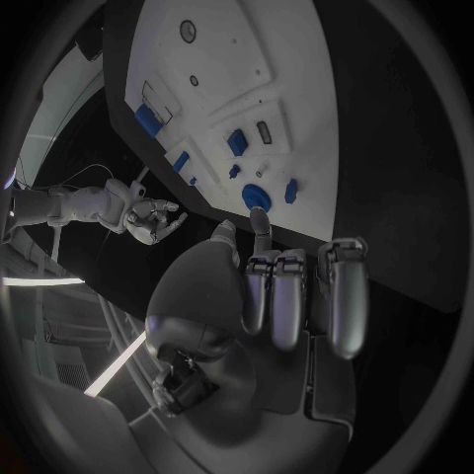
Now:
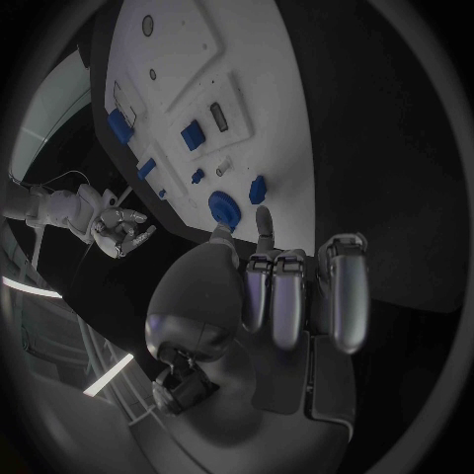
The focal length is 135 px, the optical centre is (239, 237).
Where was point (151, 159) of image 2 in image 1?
[184, 152]
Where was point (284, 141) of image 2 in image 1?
[317, 158]
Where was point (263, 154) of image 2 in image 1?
[298, 164]
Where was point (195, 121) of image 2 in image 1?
[239, 131]
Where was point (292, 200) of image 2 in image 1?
[318, 200]
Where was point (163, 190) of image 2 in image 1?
[194, 178]
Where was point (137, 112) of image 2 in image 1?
[173, 111]
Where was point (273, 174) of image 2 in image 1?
[304, 178]
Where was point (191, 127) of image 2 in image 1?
[237, 137]
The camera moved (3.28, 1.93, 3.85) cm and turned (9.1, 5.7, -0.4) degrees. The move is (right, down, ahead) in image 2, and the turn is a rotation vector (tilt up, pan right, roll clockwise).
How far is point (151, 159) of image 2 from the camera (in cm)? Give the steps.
In image 1: (184, 152)
Lens distortion: too large to triangulate
Estimated depth ~ 20.3 cm
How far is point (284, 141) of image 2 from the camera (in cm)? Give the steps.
In image 1: (317, 158)
Lens distortion: too large to triangulate
Estimated depth ~ 10.2 cm
